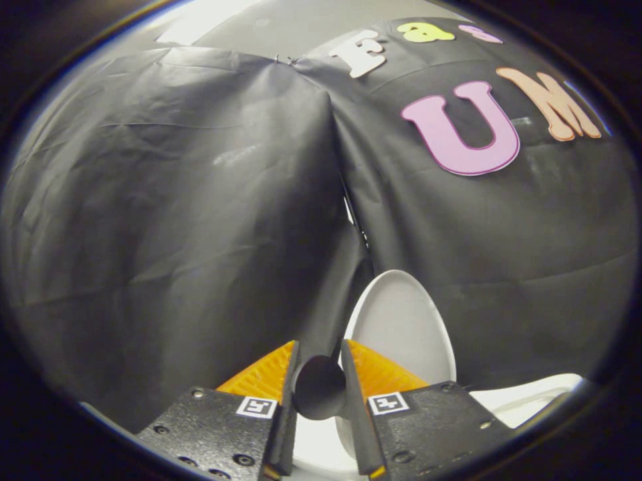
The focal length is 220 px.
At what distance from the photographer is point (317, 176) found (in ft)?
1.573

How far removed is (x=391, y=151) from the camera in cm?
52.4

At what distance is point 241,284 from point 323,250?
0.183 m

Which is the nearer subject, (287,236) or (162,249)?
(162,249)

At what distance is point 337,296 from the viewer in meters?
0.395

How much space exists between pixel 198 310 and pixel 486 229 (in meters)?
0.561

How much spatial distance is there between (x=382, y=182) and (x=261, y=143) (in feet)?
1.059

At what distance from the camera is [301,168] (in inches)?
17.76

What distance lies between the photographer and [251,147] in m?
0.415

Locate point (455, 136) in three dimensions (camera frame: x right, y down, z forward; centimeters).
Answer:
(33.2, -30.2, 39.6)

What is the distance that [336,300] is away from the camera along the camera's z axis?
15.32 inches

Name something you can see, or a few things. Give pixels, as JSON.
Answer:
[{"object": "toilet lid", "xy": [402, 327]}]

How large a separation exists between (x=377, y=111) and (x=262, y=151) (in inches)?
16.23

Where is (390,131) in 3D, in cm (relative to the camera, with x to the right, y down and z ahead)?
(20.0, -36.5, 52.3)

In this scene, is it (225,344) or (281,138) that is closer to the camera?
(225,344)

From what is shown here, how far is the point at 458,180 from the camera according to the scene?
40.6cm

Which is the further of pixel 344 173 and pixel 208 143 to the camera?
pixel 344 173

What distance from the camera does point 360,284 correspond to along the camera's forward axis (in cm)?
44.3
